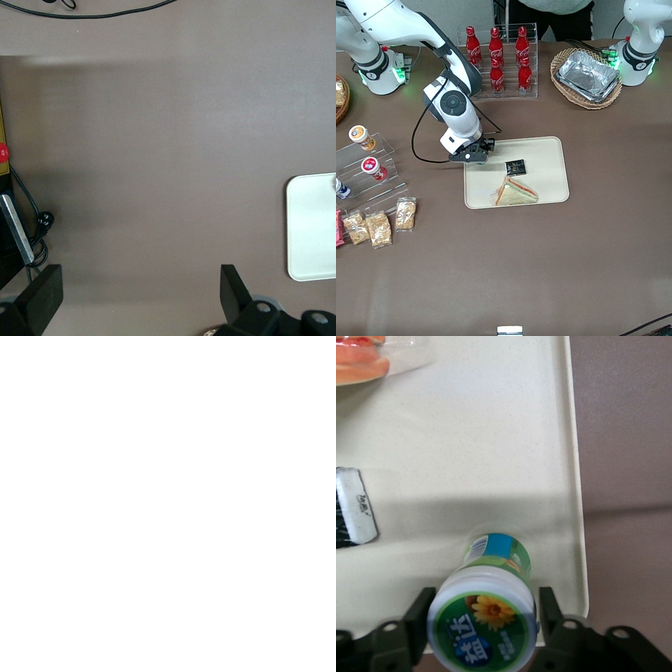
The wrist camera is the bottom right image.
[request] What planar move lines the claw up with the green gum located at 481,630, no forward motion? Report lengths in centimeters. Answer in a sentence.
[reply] Shift 0.2 cm to the left and 0.2 cm down.
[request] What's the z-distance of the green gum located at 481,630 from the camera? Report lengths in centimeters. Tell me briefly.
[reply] Roughly 12.6 cm from the viewpoint.
